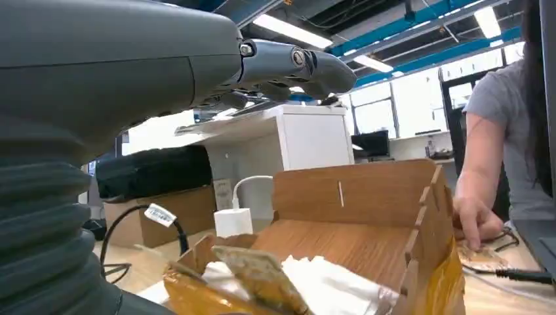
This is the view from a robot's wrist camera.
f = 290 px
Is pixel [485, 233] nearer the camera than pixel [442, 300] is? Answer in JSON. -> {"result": false}
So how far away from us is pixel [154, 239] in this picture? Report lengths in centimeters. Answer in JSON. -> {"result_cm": 67}
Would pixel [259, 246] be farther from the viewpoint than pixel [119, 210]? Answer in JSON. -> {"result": false}
